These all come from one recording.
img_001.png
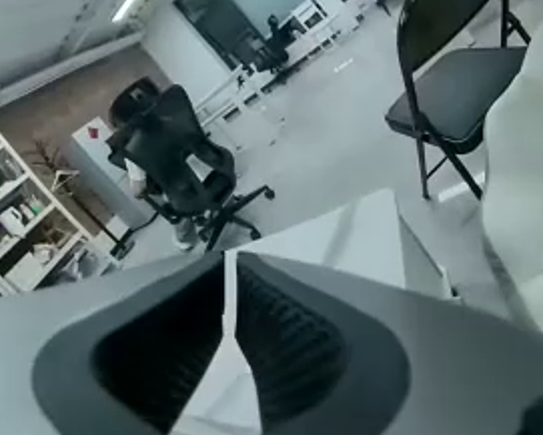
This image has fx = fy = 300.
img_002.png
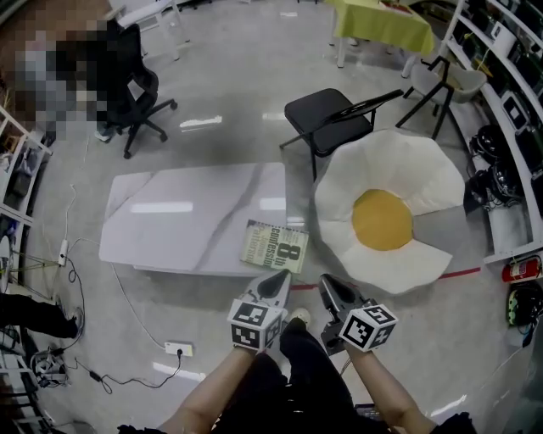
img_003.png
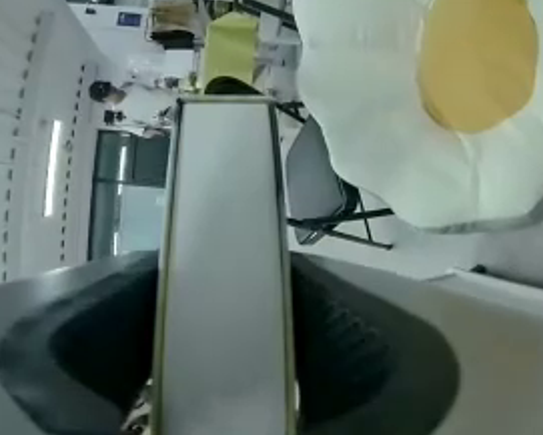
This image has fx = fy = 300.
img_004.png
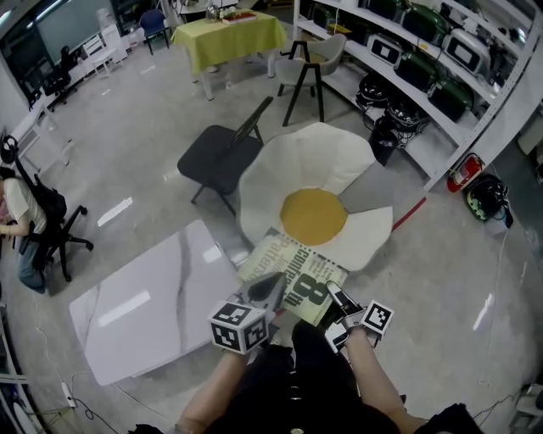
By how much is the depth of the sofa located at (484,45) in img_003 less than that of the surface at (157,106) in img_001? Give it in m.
0.98 m

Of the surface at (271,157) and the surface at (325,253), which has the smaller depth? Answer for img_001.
the surface at (325,253)

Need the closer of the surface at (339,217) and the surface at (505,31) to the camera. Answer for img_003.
the surface at (505,31)

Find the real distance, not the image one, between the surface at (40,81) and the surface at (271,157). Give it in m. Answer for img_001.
~3.48 m

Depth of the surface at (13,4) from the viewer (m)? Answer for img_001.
~1.89 m

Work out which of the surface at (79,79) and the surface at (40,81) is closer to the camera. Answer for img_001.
the surface at (40,81)

